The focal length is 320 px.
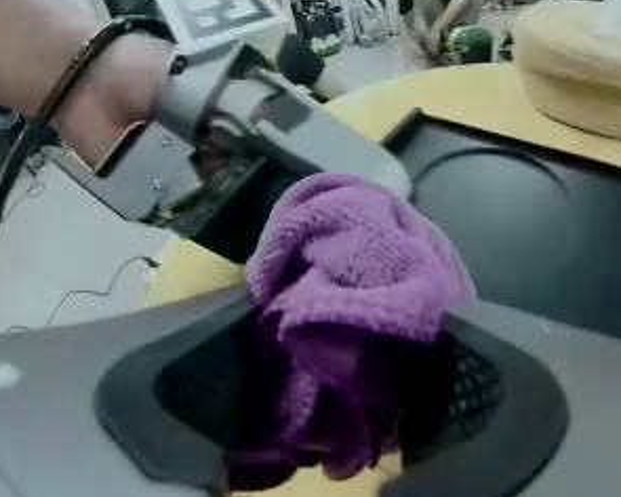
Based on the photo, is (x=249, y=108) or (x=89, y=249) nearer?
(x=249, y=108)

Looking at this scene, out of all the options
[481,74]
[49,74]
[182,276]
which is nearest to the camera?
[49,74]

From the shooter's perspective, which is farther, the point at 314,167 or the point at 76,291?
the point at 76,291

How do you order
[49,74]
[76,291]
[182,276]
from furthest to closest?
[76,291] → [182,276] → [49,74]

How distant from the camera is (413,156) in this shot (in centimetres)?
18.2

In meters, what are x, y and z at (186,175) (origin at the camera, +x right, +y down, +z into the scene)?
(-0.067, -0.035, 0.162)

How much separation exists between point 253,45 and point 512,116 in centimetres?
28.0

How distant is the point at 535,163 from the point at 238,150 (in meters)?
0.168

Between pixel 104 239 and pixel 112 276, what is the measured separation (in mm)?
283

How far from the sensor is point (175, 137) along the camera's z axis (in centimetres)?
15.5

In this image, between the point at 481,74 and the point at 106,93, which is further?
the point at 481,74

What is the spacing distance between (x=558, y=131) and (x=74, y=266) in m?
1.957

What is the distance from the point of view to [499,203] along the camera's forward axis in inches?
5.84

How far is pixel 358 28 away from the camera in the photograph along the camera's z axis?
2232mm

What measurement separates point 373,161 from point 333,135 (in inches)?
0.91

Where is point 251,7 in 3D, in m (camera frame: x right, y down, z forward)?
(-0.039, -0.140, 0.150)

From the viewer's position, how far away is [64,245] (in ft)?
5.341

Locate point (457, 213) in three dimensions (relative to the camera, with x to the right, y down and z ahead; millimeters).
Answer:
(75, -14, 155)

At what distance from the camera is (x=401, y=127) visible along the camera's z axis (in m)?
0.187

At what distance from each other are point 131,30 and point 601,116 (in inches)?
15.19

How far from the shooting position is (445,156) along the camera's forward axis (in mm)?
174

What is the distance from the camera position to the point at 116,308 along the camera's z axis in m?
1.348

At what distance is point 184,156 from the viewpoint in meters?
0.157
